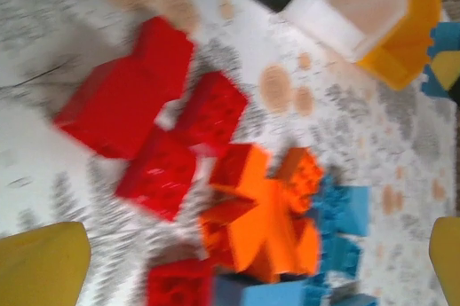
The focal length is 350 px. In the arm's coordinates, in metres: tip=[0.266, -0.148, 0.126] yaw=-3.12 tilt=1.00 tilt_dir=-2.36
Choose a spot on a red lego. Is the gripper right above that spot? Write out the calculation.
Red lego: pixel (207, 123)
Going straight down, the gripper lands at: (81, 206)
Error right in the picture ≈ 0.061 m
Error up in the picture ≈ 0.044 m
Picture right, in the arm's axes = (cos(yaw), sin(yaw)) = (cos(-3.12), sin(-3.12)) = (-1.000, -0.022)
Picture up, in the arm's axes = (-sin(yaw), cos(yaw)) = (0.022, -1.000)
Move = error right · picture right + error up · picture up = 0.061 · (-1.000, -0.022) + 0.044 · (0.022, -1.000) = (-0.060, -0.045) m
New position = tip + move = (0.266, -0.148) + (-0.060, -0.045) = (0.206, -0.193) m
Distance to move = √((-0.060)² + (-0.045)²) = 0.075 m
Lined up (within 0.02 m)? 0.075 ≥ 0.02, so no
